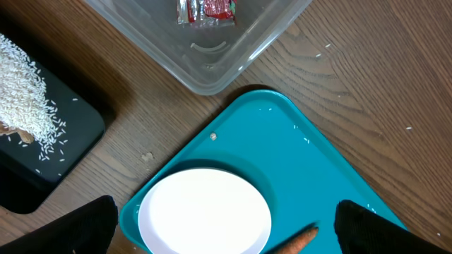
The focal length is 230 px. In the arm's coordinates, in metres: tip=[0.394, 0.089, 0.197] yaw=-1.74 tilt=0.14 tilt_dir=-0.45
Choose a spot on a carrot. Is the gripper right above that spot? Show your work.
Carrot: at (305, 237)
Where the gripper would land: (219, 103)
Gap right in the picture ≈ 0.130 m
Gap up in the picture ≈ -0.202 m
Picture right, in the arm's axes = (cos(yaw), sin(yaw)) = (cos(-1.74), sin(-1.74)) = (-0.168, -0.986)
Picture up, in the arm's axes = (-sin(yaw), cos(yaw)) = (0.986, -0.168)
Move = gap right × picture right + gap up × picture up = 0.130 × (-0.168, -0.986) + (-0.202) × (0.986, -0.168) = (-0.221, -0.094) m
New position = tip + move = (0.394, 0.089) + (-0.221, -0.094) = (0.173, -0.005) m
Length of the move = √((-0.221)² + (-0.094)²) = 0.240 m
Lined up (within 0.02 m)? 0.240 ≥ 0.02, so no
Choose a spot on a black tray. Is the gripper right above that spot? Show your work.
Black tray: at (27, 185)
Where the gripper would land: (219, 103)
Gap right in the picture ≈ -0.263 m
Gap up in the picture ≈ -0.113 m
Picture right, in the arm's axes = (cos(yaw), sin(yaw)) = (cos(-1.74), sin(-1.74)) = (-0.168, -0.986)
Picture up, in the arm's axes = (-sin(yaw), cos(yaw)) = (0.986, -0.168)
Move = gap right × picture right + gap up × picture up = -0.263 × (-0.168, -0.986) + (-0.113) × (0.986, -0.168) = (-0.067, 0.278) m
New position = tip + move = (0.394, 0.089) + (-0.067, 0.278) = (0.327, 0.367) m
Length of the move = √((-0.067)² + 0.278²) = 0.286 m
Lined up (within 0.02 m)? 0.286 ≥ 0.02, so no
